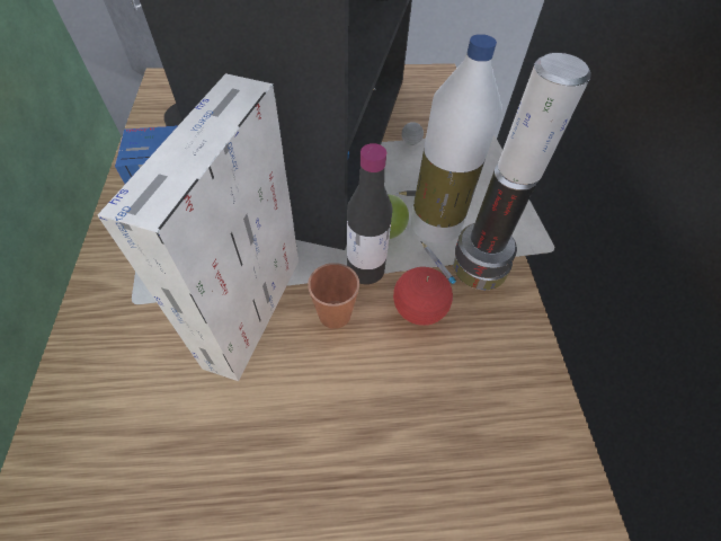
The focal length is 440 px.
**Question:** Looking at this photo, what's the depth of the bottle at x=456, y=144 (mm)? A rough figure will do. Spell it out.
**Answer:** five hundred sixty-two millimetres

**Question:** Can you tell how far the can at x=499, y=213 is from the camera (mm)? A rough figure will do. Spell it out.
**Answer:** five hundred fifty-six millimetres

**Question:** How much farther away does the point at x=309, y=222 sit than the point at x=435, y=136 (mm)? A rough figure will do. Spell it out.
**Answer:** one hundred one millimetres

**Question:** is the camera less than 2000 millimetres away from the ball at x=412, y=133
Answer yes or no.
**Answer:** yes

**Question:** Estimate how far the ball at x=412, y=133 lies from the can at x=499, y=213 in the physical scene. (in mm) A rough figure will do. Spell it out.
**Answer:** three hundred forty-two millimetres

**Question:** Please estimate how far the bottle at x=456, y=144 lies from the point at x=198, y=356. (in mm) A rough figure will do. Spell it out.
**Answer:** four hundred twenty-two millimetres

**Question:** Measure the straight-line distance from the point at x=309, y=222 to the point at x=416, y=461. (in mm) A rough figure will do. Spell it out.
**Answer:** three hundred sixty-eight millimetres

**Question:** Camera distance of the point at x=2, y=396 (mm)? A rough figure will do. Spell it out.
**Answer:** six hundred ninety-seven millimetres

